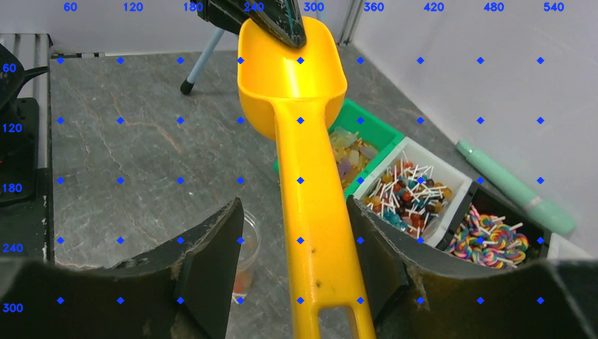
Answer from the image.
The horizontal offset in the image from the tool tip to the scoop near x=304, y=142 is 0.2 inches right.
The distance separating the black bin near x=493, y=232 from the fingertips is 16.1 inches.
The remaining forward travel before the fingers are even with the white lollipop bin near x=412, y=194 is 7.3 inches.
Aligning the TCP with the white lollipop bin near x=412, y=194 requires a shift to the right.
